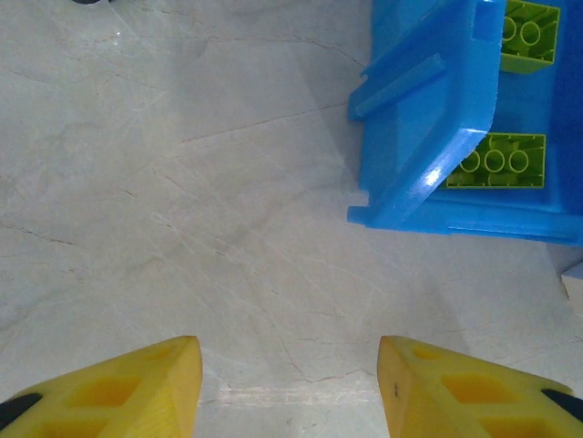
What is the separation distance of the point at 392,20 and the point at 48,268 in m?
0.22

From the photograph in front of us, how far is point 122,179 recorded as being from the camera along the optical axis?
0.19 meters

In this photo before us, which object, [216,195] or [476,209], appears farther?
[216,195]

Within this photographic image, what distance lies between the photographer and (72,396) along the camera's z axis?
0.207 ft

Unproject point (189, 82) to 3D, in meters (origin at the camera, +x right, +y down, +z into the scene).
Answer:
(-0.053, -0.075, 0.195)

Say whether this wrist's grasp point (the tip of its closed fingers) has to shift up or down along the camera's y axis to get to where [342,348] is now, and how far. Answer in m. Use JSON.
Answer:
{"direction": "down", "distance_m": 0.044}

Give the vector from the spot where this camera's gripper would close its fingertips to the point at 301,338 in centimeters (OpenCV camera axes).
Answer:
(0.8, 3.6, 12.4)

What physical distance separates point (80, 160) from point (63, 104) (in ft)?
0.10

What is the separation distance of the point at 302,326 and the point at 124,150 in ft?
0.47

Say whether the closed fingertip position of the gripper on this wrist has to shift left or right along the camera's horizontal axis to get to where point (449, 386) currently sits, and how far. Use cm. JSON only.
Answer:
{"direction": "right", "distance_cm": 3.1}

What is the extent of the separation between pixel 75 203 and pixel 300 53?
149 mm

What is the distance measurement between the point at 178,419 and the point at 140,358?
0.01 metres

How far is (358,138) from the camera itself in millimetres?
214

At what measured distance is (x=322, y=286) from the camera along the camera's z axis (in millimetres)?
217

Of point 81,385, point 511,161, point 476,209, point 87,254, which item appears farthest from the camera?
point 511,161

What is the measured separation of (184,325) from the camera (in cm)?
20.4

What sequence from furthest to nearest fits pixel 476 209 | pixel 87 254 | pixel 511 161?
pixel 511 161 > pixel 87 254 > pixel 476 209

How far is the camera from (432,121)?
123 millimetres

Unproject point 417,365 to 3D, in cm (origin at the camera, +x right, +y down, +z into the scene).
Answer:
(2.7, 2.9, 7.2)

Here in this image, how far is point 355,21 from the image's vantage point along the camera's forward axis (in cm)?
20.9

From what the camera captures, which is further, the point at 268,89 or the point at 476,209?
the point at 268,89

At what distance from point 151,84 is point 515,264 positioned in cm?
25.4

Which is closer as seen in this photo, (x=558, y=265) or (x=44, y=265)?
(x=44, y=265)

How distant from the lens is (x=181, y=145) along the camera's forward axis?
197 mm

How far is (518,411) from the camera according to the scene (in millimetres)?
57

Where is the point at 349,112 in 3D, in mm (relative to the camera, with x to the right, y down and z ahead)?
(36, -62, 205)

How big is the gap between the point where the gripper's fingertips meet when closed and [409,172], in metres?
0.08
